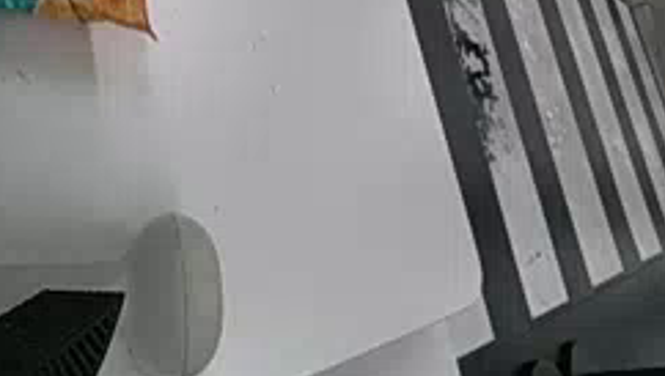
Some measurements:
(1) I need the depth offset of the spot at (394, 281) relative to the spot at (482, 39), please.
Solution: Around -2234 mm.
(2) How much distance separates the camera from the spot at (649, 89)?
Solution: Around 5246 mm.
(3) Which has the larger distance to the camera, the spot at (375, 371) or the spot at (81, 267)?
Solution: The spot at (375, 371).
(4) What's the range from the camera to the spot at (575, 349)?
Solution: Around 2459 mm.
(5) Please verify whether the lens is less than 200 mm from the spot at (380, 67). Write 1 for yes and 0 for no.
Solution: 0
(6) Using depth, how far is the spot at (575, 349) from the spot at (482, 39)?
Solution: Around 1379 mm.
